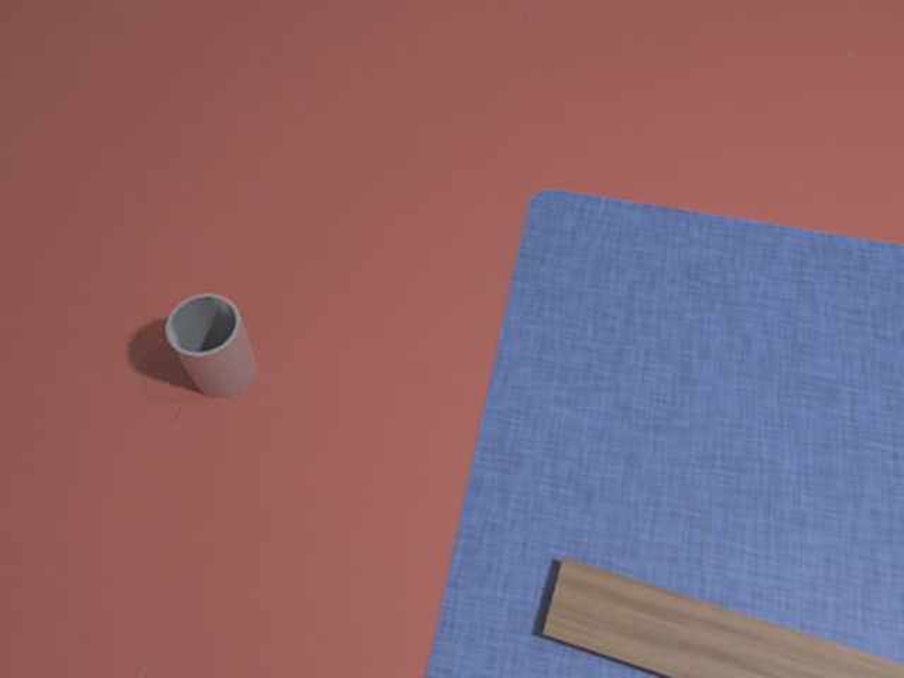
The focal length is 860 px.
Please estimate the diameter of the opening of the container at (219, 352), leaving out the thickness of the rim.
2.9cm
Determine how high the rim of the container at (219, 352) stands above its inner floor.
3.9cm
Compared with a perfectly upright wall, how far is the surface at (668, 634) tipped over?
90°
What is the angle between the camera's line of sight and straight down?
31°
